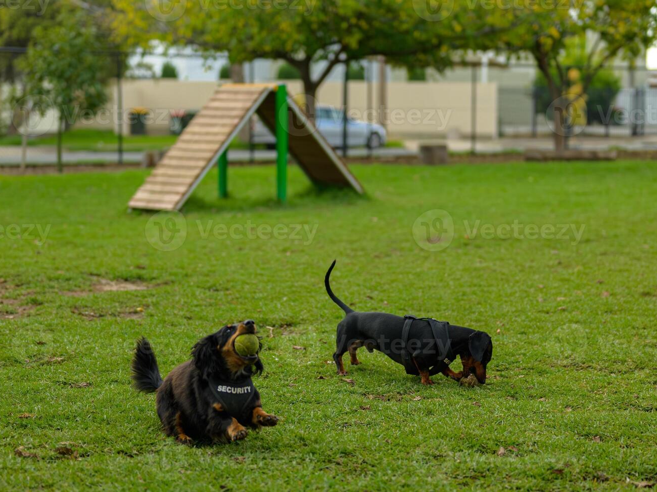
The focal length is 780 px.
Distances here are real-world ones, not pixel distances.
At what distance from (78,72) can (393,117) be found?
74.4 ft

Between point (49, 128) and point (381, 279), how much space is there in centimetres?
1713

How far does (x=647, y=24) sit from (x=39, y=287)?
16.5m

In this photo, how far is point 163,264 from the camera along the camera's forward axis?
8.89m

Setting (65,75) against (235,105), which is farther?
(65,75)

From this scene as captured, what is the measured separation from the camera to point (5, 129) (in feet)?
79.3

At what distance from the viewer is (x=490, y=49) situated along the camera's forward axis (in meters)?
20.6

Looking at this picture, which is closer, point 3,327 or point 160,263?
point 3,327

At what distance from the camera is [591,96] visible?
36.5 m

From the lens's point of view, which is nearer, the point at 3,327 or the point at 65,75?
the point at 3,327

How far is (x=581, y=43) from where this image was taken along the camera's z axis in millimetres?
28993

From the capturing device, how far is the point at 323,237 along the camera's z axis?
10.7m

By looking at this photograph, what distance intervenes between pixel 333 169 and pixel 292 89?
21.7 m

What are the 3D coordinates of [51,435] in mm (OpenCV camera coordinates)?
(-1539, 1055, 4351)

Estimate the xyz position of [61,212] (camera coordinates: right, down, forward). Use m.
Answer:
(-4.34, -0.55, 12.74)

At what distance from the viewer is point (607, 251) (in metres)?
9.74

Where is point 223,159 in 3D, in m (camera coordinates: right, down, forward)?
(-1.89, -1.57, 14.12)

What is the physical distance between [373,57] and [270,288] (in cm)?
1870

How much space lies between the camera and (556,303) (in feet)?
24.4

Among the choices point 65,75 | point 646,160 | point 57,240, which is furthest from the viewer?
point 646,160

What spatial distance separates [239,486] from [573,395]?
243cm

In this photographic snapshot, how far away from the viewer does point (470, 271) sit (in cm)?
875

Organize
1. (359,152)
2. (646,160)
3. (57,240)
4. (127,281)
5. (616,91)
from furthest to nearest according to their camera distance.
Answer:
(616,91) > (359,152) > (646,160) > (57,240) > (127,281)
